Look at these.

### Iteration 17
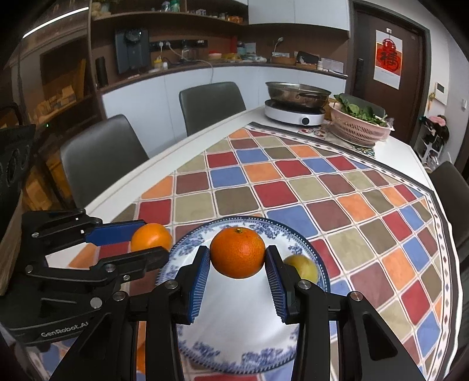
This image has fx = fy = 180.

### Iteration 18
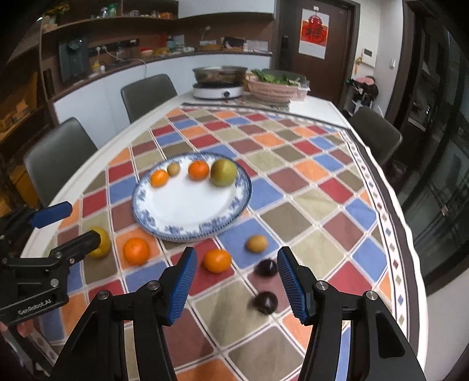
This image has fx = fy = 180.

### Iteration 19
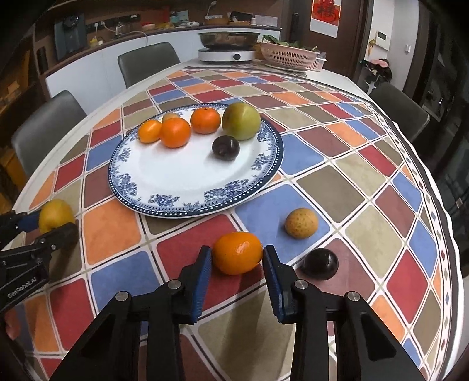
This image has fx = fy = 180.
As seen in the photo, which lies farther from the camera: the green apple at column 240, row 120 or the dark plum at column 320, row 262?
the green apple

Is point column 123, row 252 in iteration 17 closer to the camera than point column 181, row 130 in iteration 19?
no

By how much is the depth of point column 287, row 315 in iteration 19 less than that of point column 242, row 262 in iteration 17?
0.050m

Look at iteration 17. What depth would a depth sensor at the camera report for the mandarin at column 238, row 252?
approx. 0.112m

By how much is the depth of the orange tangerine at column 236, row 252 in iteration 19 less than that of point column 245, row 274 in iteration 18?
0.111m

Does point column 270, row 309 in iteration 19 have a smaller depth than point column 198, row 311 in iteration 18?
yes

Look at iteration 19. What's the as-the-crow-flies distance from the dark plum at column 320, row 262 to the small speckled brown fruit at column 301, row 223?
approx. 0.035m

